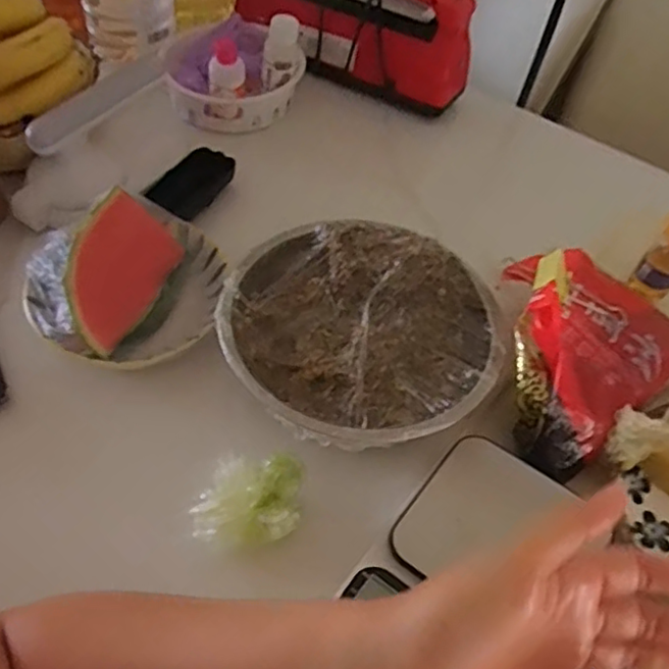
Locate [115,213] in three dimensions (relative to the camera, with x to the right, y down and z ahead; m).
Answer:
(-0.183, -0.099, 0.519)

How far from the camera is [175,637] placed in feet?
0.906

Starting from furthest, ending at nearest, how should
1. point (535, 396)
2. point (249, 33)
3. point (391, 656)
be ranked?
point (249, 33) > point (535, 396) > point (391, 656)

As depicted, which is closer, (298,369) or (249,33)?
(298,369)

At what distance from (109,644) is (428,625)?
0.542 ft

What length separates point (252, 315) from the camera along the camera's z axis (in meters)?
0.502

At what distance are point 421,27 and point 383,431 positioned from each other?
1.587 ft

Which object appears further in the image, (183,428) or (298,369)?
(183,428)

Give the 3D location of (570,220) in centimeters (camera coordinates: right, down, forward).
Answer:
(30.1, -14.0, 87.7)

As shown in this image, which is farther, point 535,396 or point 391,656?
point 535,396

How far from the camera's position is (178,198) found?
63.2cm

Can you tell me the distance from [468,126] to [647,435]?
47.6 centimetres

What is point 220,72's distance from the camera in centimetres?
65.4

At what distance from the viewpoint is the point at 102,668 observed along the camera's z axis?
0.279m

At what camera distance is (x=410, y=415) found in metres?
0.455

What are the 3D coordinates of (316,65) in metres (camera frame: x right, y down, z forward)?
(-0.025, -0.296, 0.750)

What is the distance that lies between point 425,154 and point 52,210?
0.452 meters

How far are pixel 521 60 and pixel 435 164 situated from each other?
14.1 cm

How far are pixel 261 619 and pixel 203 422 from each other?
0.286 meters

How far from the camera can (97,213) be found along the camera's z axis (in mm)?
523

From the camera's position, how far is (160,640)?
277 mm

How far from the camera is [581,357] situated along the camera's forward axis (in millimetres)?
479

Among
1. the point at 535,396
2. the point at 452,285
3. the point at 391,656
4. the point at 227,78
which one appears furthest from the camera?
the point at 227,78
